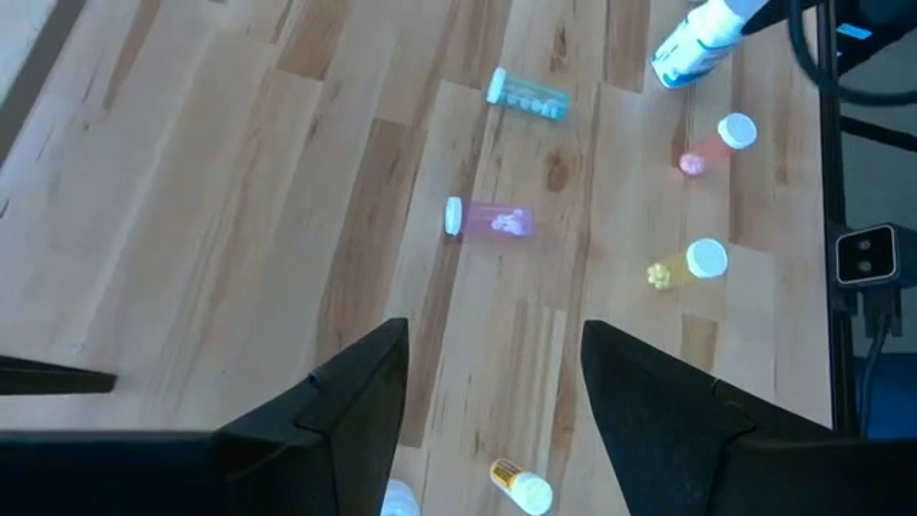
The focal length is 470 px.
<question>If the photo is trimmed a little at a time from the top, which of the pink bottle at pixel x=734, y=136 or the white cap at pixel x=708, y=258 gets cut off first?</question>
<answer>the pink bottle</answer>
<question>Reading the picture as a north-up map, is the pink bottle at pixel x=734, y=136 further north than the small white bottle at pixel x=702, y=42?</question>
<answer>no</answer>
